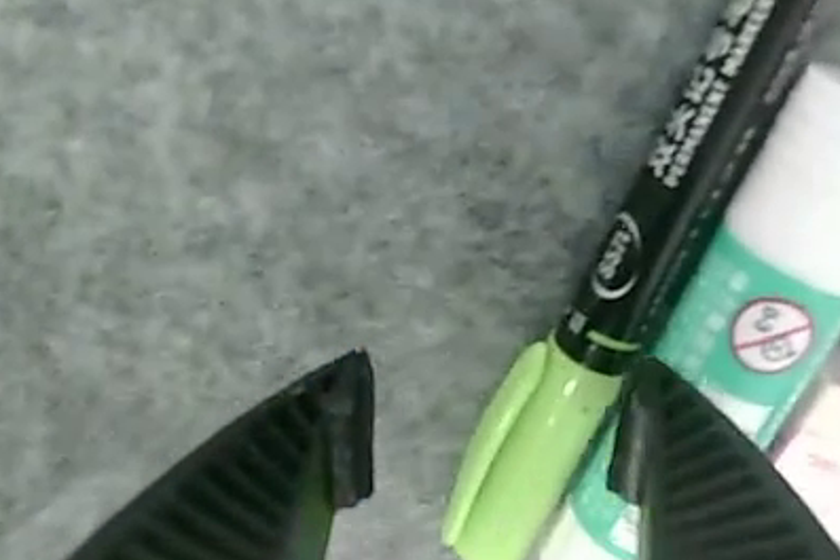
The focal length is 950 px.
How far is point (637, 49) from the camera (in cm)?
12.1
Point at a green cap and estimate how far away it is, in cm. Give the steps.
Position in the image: (542, 421)
Opposite edges: (475, 434), (568, 485)
Span in the image = √((568 − 475)² + (485 − 434)²) = 106 px
Real span ≈ 1.5 cm
Depth = focal length × real span ÷ span in the image = 950 × 1.5 ÷ 106 = 13.4 cm
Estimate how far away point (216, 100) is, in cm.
12.4
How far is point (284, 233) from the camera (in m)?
0.133
